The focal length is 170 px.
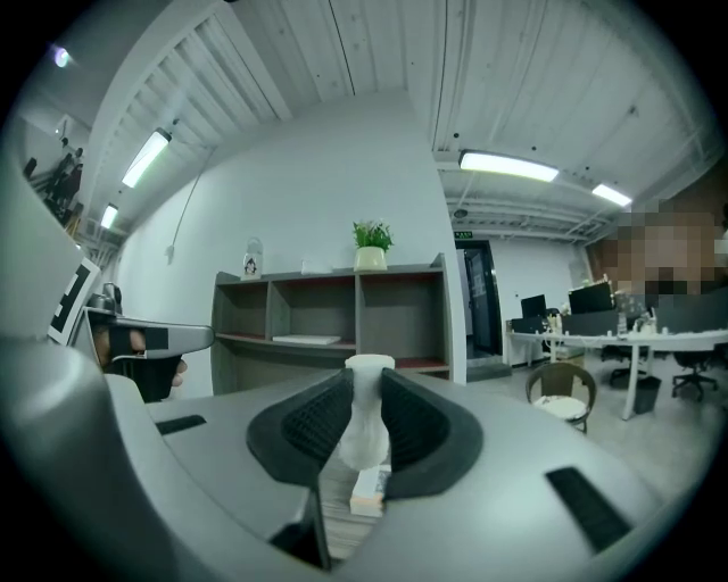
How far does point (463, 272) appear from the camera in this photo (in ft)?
11.640

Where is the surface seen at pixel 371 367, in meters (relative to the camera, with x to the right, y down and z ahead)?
(0.003, 0.053, 0.109)

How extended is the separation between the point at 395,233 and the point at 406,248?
2.89 inches

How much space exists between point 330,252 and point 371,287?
21.7 cm

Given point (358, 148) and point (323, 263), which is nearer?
point (323, 263)

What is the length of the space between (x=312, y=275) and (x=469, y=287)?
3.771m

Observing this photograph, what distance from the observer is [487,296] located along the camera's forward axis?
2.887 m

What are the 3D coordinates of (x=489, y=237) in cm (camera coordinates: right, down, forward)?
(239.8, -101.7, 288.3)

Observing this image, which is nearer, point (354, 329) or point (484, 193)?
point (354, 329)

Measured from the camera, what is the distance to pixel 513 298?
2611 millimetres

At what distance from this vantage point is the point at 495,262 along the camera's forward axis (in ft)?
9.150

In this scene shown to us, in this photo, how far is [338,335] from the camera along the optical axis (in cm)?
57.9

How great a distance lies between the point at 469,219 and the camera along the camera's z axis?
267.5cm

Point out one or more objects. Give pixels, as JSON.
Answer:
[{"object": "small white-and-tan box", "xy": [369, 490]}]

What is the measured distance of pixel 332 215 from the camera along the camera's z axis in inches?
26.67

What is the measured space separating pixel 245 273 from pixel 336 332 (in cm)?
42.7

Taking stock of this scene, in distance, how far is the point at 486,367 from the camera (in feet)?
7.913
